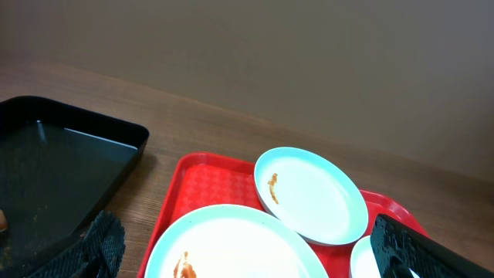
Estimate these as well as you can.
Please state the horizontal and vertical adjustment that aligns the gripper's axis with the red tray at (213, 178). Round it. 5 centimetres to the left / 15 centimetres down
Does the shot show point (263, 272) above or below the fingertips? below
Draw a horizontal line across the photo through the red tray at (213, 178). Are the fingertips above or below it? below
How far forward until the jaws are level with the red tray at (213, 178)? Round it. 24 centimetres
